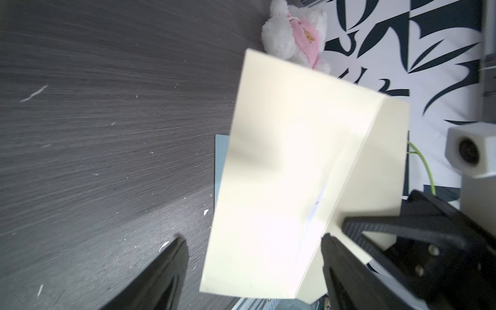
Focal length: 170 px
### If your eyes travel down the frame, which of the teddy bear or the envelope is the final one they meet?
The envelope

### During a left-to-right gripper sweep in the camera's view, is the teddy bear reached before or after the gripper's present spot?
After

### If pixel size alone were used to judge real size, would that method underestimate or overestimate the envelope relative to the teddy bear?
Overestimate

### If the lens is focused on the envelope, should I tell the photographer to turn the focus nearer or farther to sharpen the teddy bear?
Farther

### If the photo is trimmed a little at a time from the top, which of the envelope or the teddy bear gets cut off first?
The teddy bear

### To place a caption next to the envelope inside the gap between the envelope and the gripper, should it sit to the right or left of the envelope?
Left

